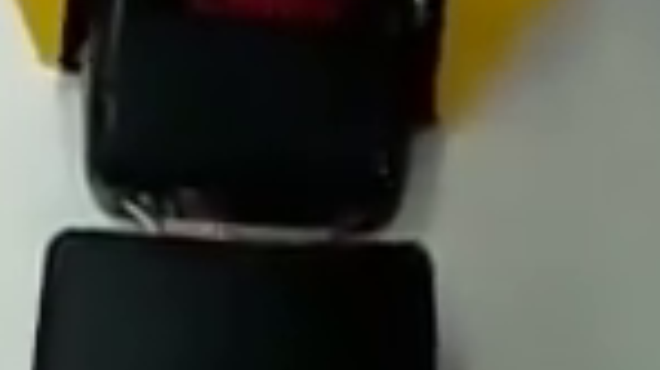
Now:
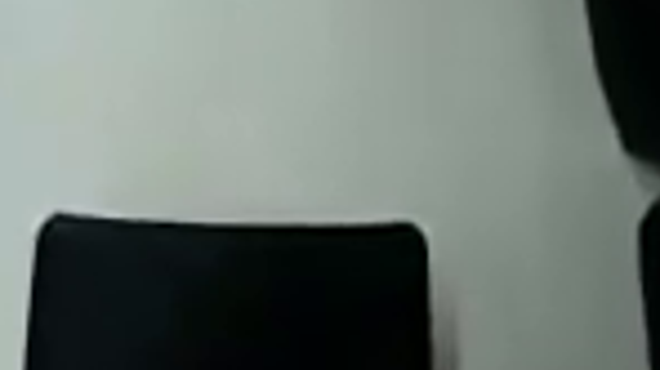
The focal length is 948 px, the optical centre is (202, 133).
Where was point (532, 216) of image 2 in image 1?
[1, 277]
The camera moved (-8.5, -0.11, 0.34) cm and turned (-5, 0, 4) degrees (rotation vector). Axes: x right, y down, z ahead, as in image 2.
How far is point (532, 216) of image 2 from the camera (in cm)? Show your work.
Same point in image 1: (1, 277)
Lens distortion: too large to triangulate
Depth by eye ≈ 14.8 cm
